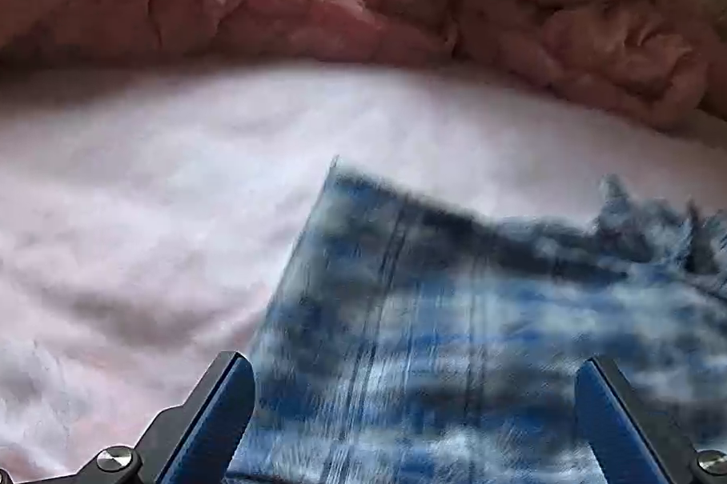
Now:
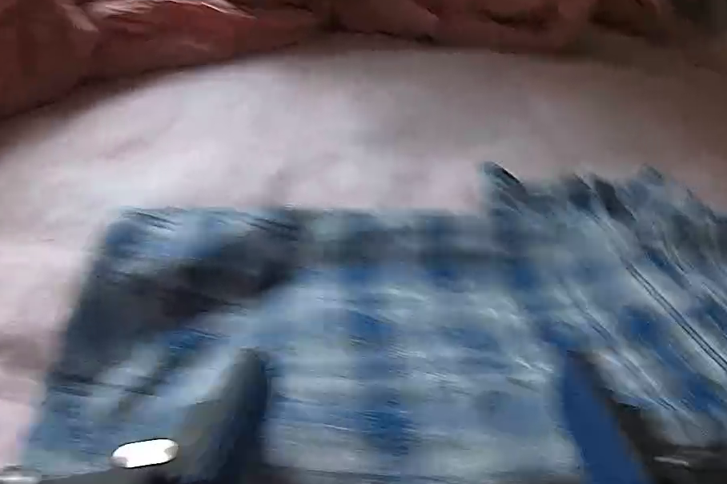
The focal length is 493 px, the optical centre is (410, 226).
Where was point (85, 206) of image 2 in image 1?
[205, 177]
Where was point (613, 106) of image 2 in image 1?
[714, 189]
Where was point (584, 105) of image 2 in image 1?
[689, 184]
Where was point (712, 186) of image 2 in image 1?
out of view
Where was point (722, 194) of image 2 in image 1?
out of view
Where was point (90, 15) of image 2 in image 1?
out of view
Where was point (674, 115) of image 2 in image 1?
out of view
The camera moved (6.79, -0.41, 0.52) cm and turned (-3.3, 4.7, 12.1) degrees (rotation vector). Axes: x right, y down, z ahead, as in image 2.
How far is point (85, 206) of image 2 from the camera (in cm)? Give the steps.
Same point in image 1: (205, 177)
Lens distortion: too large to triangulate
Depth ≈ 32.0 cm
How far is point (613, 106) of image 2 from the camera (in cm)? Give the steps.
Same point in image 1: (714, 189)
Lens distortion: too large to triangulate
Depth ≈ 55.2 cm
